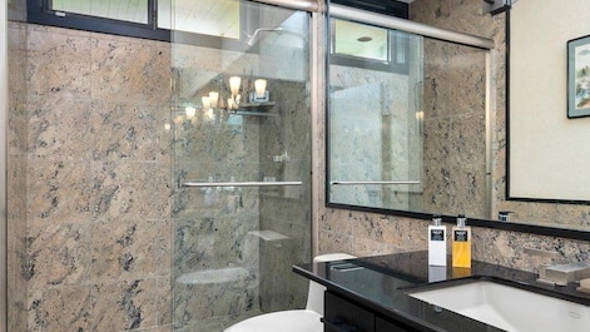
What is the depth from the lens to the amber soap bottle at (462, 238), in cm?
139.3
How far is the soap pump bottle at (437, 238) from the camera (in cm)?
141.2
